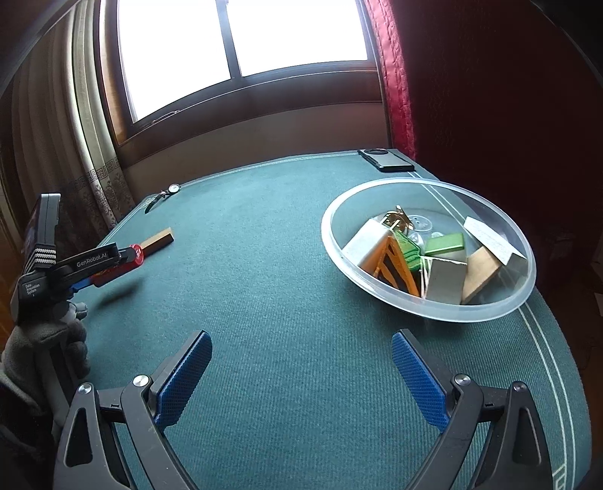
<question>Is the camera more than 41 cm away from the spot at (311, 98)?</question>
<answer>Yes.</answer>
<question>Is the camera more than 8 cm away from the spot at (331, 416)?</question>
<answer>Yes.</answer>
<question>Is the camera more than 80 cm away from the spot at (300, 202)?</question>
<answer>No.</answer>
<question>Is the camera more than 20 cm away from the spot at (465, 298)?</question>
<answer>No.</answer>
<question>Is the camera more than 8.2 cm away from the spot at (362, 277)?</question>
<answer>Yes.</answer>
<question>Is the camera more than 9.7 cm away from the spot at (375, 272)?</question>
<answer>Yes.</answer>
